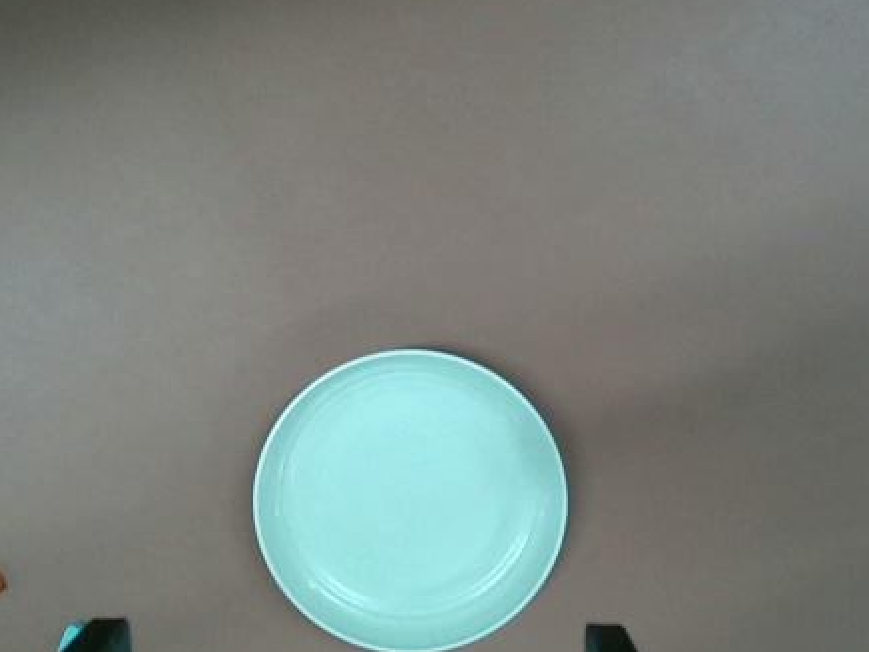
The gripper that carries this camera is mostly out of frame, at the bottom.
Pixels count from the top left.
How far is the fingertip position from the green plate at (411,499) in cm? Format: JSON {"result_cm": 34.6}
